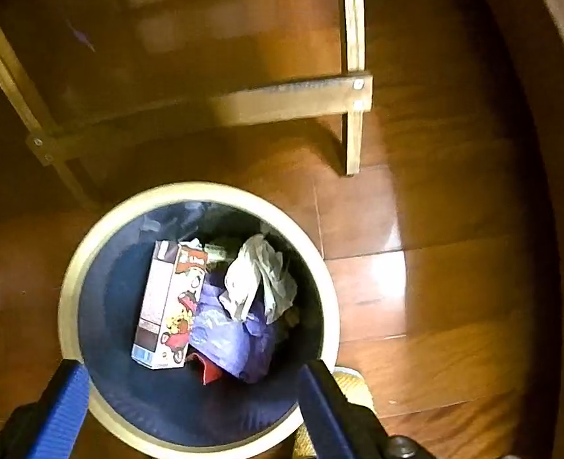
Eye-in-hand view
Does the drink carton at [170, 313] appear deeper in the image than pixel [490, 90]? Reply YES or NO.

NO

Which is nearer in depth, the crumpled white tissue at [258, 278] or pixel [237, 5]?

Closer: the crumpled white tissue at [258, 278]

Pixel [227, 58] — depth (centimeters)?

Somewhere near 62.9 cm.

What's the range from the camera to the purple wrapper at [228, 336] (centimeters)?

It's about 46.4 cm away.

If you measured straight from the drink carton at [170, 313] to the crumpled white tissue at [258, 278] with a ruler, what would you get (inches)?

The distance is about 4.1 in.

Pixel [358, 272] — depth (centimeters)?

I'd say 58.2 cm.

